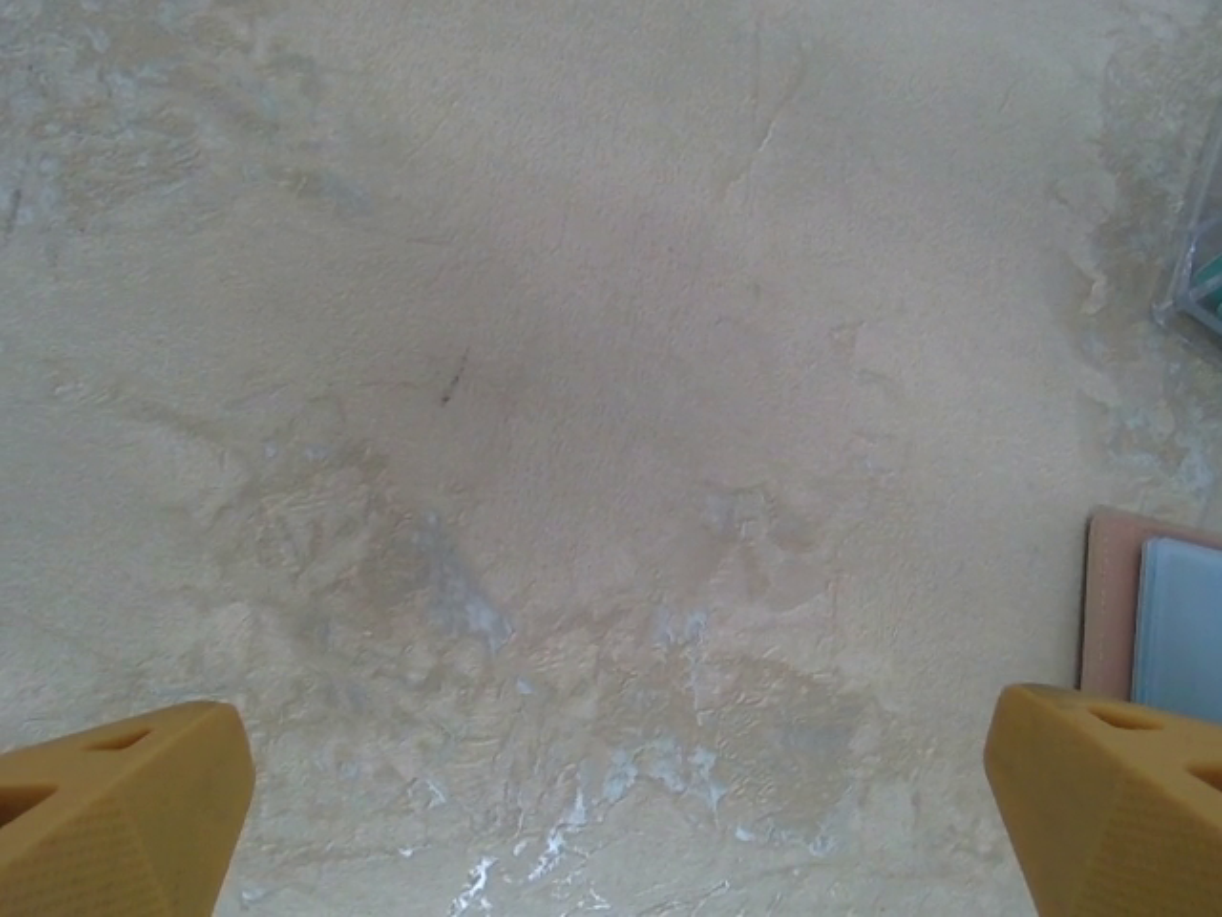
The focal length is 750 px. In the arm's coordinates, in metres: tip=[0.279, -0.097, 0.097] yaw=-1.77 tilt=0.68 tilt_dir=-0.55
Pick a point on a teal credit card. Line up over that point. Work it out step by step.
Teal credit card: at (1177, 648)
Spot straight below the gripper: (513, 664)
Gap right in the picture ≈ 0.181 m
Gap up in the picture ≈ 0.001 m
Picture right, in the arm's axes = (cos(yaw), sin(yaw)) = (cos(-1.77), sin(-1.77)) = (-0.198, -0.980)
Picture up, in the arm's axes = (-sin(yaw), cos(yaw)) = (0.980, -0.198)
Move = gap right × picture right + gap up × picture up = 0.181 × (-0.198, -0.980) + 0.001 × (0.980, -0.198) = (-0.035, -0.178) m
Target = tip + move = (0.279, -0.097) + (-0.035, -0.178) = (0.244, -0.275) m
Length of the move = √((-0.035)² + (-0.178)²) = 0.181 m
Lined up already (within 0.02 m)? 0.181 ≥ 0.02, so no
